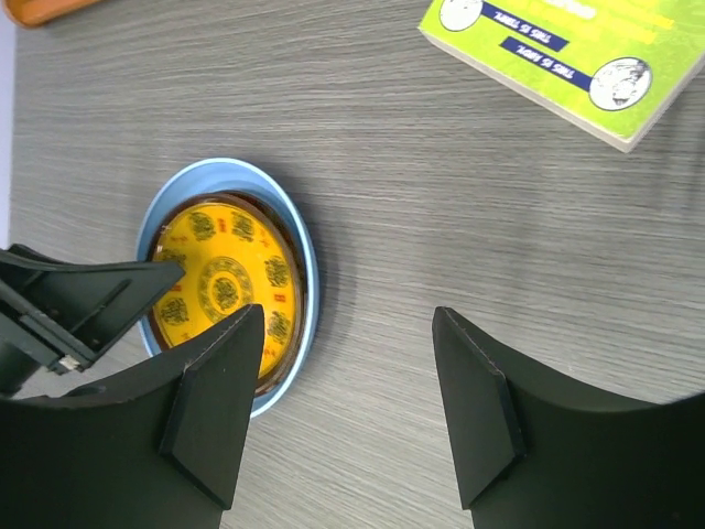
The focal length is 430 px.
Where should a text box go to avoid covering the green book, right or left?
left

Which way should the gripper move sideways to bump into the green book, right or left, from the camera's view?
right

